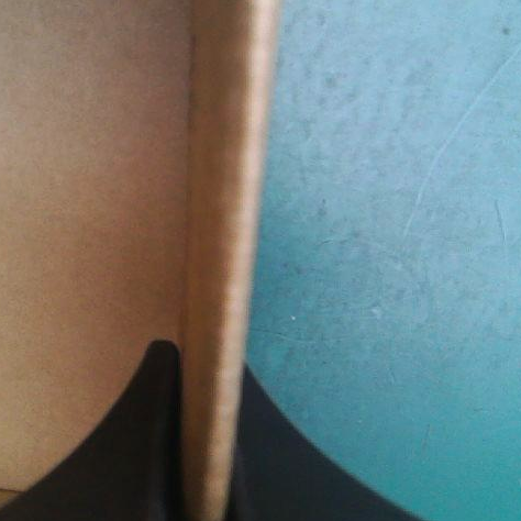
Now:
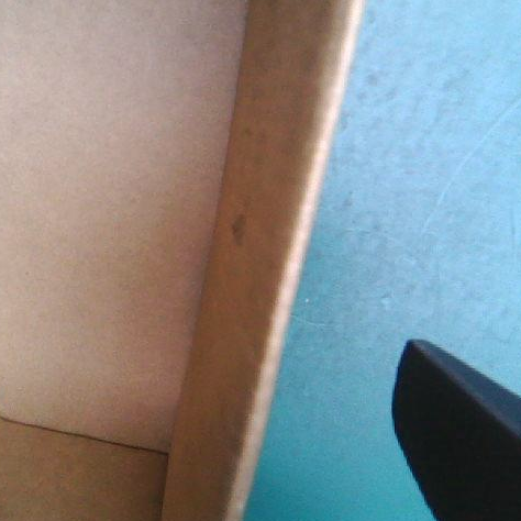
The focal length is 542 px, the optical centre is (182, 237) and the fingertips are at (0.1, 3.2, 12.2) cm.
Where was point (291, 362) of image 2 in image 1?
[287, 384]
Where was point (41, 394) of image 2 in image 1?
[15, 457]
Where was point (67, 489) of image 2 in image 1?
out of view
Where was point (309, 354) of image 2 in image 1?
[303, 374]
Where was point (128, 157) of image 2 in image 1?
[77, 197]
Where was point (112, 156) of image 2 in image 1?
[60, 197]
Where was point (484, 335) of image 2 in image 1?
[484, 335]
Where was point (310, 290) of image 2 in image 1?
[295, 308]
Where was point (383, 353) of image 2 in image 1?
[380, 364]
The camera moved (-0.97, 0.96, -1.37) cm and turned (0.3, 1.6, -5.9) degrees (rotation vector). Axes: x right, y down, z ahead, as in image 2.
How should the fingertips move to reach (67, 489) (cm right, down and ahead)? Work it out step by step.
Match in image 1: out of view, so can't triangulate
Depth ~ 18.0 cm
Right of the camera = (x - centre x) * depth / focal length = (67 - 182) * 18.0 / 542 = -3.8 cm
Down from the camera = (y - centre y) * depth / focal length = (489 - 237) * 18.0 / 542 = 8.4 cm
Offset = (right, down, depth) - fingertips = (-3.8, 8.4, 18.0) - (0.1, 3.2, 12.2) = (-3.9, 5.2, 5.8) cm
Between the fingers? no
